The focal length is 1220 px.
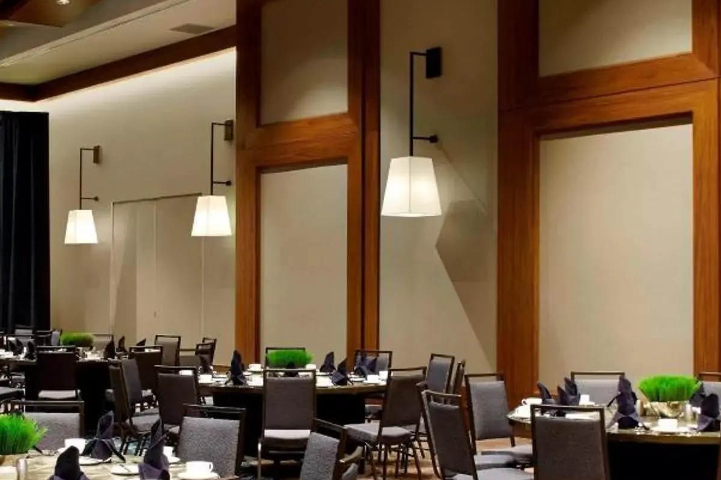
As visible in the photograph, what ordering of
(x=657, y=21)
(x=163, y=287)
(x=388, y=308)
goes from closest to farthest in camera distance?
(x=657, y=21)
(x=388, y=308)
(x=163, y=287)

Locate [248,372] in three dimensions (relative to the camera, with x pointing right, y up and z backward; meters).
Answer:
(-0.85, -1.00, -9.21)

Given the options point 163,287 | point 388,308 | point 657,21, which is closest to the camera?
point 657,21

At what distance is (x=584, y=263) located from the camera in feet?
31.9

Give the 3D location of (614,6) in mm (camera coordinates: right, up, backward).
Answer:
(1854, 1738, -9451)

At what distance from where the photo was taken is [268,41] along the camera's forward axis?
12531mm

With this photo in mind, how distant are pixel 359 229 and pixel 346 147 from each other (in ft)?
2.61

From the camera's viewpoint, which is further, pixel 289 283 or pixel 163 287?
pixel 163 287

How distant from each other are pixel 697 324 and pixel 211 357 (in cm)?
413

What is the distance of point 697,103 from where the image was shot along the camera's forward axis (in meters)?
8.91

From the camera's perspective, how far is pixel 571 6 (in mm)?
9743

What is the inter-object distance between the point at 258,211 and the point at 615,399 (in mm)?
6766

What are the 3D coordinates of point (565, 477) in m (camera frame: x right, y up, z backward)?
(0.92, -1.08, -5.77)

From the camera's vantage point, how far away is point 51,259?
59.7 ft

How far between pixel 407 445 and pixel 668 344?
6.96 feet

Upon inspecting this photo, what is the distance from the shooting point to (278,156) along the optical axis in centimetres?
1235

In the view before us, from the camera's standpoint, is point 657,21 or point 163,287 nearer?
point 657,21

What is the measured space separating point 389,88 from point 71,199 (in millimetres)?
8129

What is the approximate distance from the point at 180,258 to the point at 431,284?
17.7ft

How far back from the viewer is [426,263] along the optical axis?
10952 millimetres

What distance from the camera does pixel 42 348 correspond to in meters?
10.9

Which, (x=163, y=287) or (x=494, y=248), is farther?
(x=163, y=287)

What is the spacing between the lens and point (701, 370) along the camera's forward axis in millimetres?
8790
